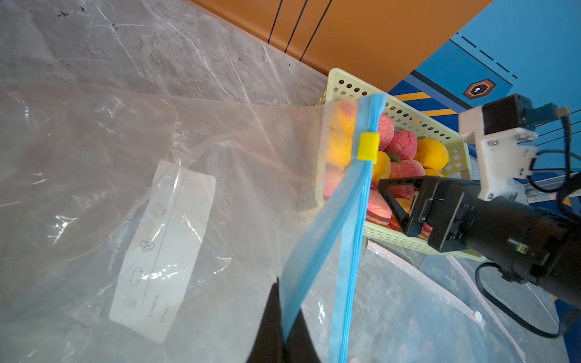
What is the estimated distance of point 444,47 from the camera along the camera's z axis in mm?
354

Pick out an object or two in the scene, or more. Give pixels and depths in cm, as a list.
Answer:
- bag [157,188]: 24.7 cm

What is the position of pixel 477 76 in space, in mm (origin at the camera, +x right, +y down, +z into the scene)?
(366, -180, 385)

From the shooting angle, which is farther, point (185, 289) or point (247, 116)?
point (247, 116)

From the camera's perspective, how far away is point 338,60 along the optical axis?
0.41m

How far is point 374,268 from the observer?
323mm

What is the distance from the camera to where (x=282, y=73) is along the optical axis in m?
0.37

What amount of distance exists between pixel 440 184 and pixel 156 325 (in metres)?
0.32

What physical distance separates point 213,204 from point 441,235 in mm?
257

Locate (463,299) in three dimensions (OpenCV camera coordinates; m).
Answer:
(0.326, 0.208, 0.370)

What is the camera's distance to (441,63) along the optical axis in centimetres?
37.7

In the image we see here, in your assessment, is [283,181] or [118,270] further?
[283,181]

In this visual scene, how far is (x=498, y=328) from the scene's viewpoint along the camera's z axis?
0.38 m

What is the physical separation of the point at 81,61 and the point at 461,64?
595 millimetres

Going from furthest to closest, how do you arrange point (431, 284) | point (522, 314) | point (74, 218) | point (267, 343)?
point (522, 314)
point (431, 284)
point (74, 218)
point (267, 343)

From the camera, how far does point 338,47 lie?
391 mm

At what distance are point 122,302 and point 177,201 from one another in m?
0.11

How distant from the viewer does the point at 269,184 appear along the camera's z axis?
0.30m
